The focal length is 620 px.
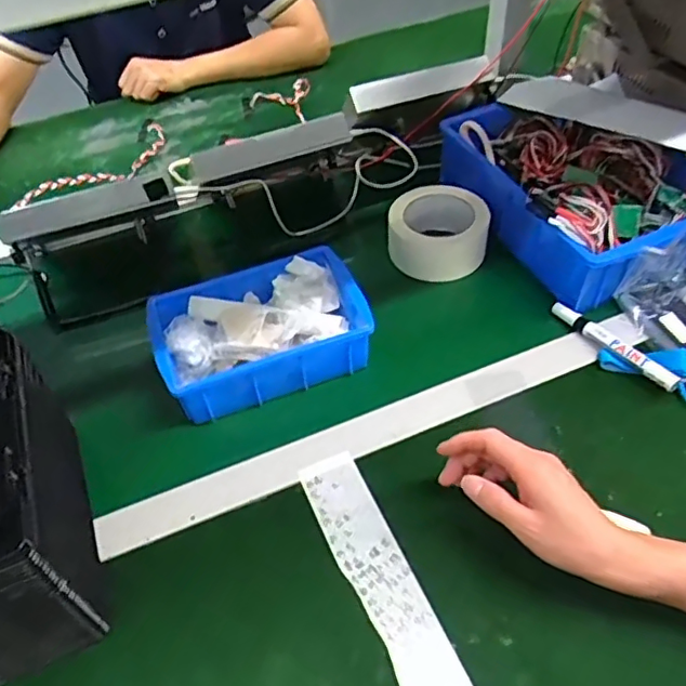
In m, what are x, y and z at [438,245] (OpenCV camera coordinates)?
(0.105, -0.107, 0.679)

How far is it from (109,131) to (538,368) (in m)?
0.754

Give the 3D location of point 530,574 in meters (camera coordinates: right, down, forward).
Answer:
(0.143, 0.176, 0.465)

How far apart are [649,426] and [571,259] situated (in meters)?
0.175

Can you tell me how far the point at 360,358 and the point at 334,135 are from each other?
0.295 metres

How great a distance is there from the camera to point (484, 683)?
1.399 ft

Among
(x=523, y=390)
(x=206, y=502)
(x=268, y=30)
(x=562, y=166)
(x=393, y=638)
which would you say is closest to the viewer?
(x=393, y=638)

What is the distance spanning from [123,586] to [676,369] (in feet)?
1.689

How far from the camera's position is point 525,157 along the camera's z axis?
2.249ft

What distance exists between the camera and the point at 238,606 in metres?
0.469

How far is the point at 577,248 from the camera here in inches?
23.19

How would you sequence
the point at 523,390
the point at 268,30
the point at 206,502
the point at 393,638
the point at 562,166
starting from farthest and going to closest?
the point at 268,30 → the point at 562,166 → the point at 523,390 → the point at 206,502 → the point at 393,638

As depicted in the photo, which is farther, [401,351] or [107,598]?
[401,351]

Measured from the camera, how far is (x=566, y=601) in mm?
455

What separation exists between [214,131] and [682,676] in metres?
0.875

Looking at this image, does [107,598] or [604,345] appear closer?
[107,598]

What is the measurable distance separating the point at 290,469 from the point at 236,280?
0.211m

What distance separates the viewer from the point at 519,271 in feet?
2.322

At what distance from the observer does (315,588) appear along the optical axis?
0.478 meters

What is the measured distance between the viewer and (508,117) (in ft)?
2.473

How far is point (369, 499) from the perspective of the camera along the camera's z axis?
0.522 m

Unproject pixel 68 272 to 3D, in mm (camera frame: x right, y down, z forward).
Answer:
(-343, -88, 768)

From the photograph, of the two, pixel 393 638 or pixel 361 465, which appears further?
pixel 361 465
